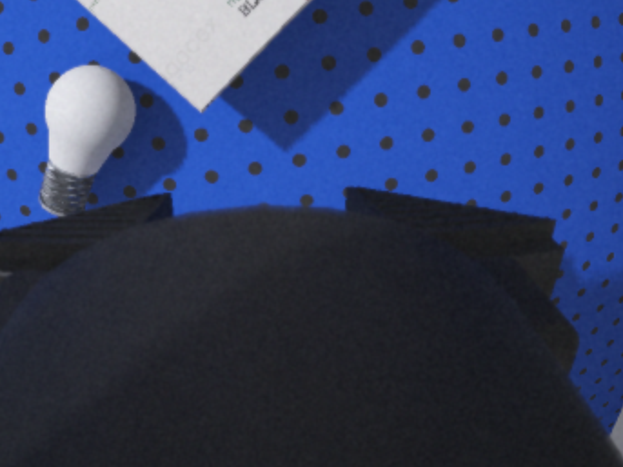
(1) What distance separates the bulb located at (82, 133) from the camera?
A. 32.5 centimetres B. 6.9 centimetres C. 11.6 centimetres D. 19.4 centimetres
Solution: C
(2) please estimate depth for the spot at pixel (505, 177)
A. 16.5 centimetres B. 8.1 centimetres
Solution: A
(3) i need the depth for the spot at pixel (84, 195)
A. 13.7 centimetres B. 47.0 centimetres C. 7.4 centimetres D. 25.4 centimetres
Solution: A
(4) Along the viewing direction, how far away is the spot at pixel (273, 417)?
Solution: 2.1 centimetres
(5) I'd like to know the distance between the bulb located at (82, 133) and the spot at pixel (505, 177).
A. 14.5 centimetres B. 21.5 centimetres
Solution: A
